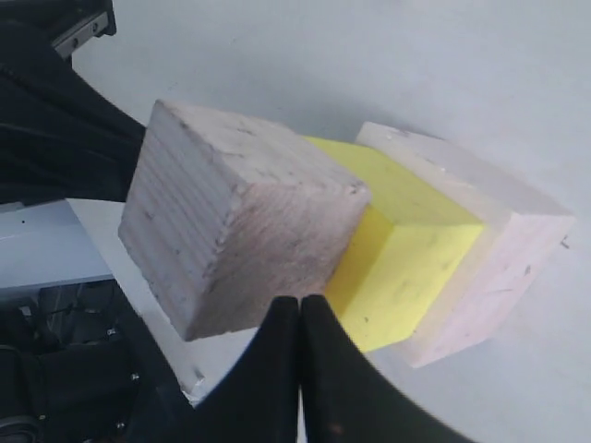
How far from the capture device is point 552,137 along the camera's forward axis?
22.7cm

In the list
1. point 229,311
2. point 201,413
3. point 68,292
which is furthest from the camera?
point 68,292

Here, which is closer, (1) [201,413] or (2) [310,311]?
(1) [201,413]

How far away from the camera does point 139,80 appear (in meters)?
0.574

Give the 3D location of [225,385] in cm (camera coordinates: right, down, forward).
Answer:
(-1.1, 3.0, 7.6)

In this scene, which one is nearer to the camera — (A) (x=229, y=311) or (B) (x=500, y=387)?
(A) (x=229, y=311)

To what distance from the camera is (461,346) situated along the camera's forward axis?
8.51 inches

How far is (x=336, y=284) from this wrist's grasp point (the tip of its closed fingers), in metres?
0.030

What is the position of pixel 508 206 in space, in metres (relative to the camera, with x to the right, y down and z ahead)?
(0.079, 0.001, 0.170)

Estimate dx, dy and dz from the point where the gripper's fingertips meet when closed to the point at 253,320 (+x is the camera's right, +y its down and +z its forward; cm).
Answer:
(-1.3, 0.1, 1.3)

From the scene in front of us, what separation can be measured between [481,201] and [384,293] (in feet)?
0.173

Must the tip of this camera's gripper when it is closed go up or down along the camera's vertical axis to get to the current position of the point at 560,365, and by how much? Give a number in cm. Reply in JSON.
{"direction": "down", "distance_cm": 4.4}

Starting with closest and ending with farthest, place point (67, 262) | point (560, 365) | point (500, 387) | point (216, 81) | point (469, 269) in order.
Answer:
point (469, 269), point (560, 365), point (500, 387), point (216, 81), point (67, 262)

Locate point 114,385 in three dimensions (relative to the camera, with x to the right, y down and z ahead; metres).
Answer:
(-0.187, 0.189, 0.478)

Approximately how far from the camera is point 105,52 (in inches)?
25.95

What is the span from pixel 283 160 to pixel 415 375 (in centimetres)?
20.8

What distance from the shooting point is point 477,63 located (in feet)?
0.839

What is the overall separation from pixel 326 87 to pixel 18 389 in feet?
1.311

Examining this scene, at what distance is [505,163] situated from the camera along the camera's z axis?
24.3 centimetres

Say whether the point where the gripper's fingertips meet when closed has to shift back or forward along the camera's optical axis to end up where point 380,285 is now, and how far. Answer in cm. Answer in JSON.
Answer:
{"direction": "forward", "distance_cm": 2.9}

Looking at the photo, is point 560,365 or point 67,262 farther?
point 67,262

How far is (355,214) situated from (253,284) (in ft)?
0.120

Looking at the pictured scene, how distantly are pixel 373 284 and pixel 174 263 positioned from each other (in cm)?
6.3

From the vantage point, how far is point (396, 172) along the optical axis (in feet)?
0.596

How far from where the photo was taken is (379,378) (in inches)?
3.12

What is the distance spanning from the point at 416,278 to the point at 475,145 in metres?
0.125

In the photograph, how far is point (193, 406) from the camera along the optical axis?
466mm
